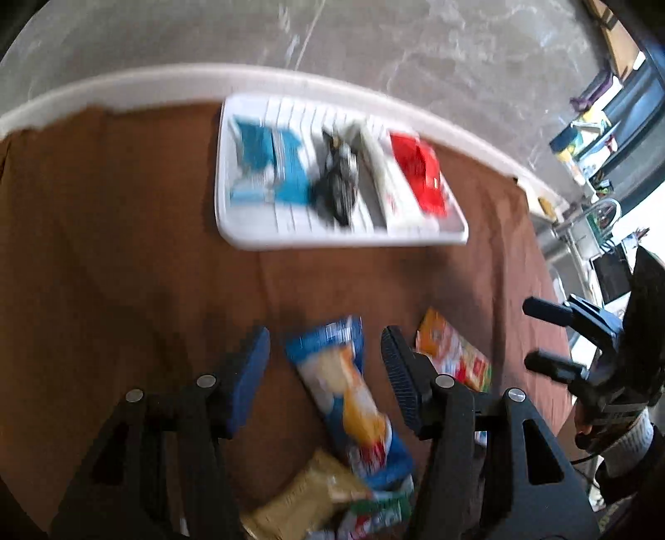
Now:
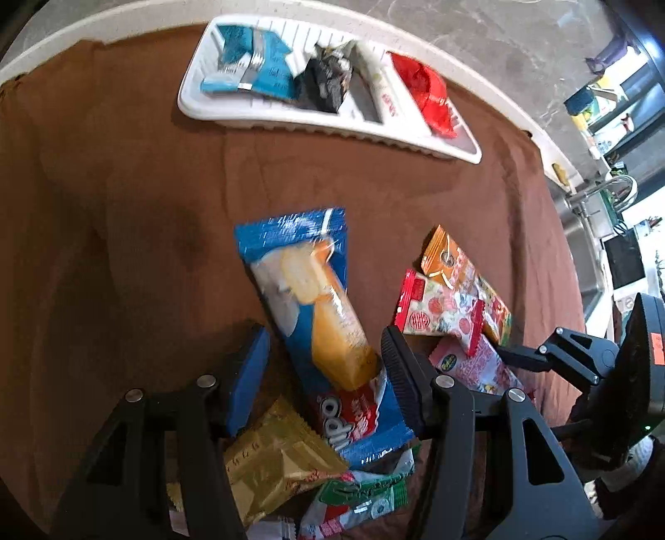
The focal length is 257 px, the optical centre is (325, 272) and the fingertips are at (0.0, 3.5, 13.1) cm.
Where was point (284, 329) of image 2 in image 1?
[324, 411]
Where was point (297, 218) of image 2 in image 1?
[327, 328]
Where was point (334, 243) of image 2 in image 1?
[355, 347]
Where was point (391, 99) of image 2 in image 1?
[392, 196]
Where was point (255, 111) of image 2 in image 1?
[283, 238]
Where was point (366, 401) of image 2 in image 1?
[378, 450]
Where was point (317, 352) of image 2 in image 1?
[347, 424]
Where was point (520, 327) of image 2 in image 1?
[500, 375]
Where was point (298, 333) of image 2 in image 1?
[334, 413]
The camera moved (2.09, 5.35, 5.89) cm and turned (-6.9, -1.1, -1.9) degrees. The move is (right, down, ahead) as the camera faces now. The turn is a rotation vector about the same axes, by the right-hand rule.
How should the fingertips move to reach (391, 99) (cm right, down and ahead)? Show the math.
Match in image 1: (392, 196)
Lens distortion: too large to triangulate
Estimated depth ≈ 20.6 cm
Right of the camera ≈ 6.5 cm
Down from the camera ≈ -17.0 cm
Offset = (right, down, depth) - fingertips = (6.5, -17.0, 20.6) - (0.0, 3.5, 13.1) = (6.5, -20.5, 7.5) cm
Between the fingers? no
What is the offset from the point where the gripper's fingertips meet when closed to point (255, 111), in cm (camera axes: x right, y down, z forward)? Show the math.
Match in image 1: (283, 238)
Lens distortion: too large to triangulate
Estimated depth ≈ 14.7 cm
Right of the camera ≈ -4.8 cm
Down from the camera ≈ -11.0 cm
Offset = (right, down, depth) - fingertips = (-4.8, -11.0, 14.7) - (0.0, 3.5, 13.1) = (-4.8, -14.5, 1.6) cm
Between the fingers? no
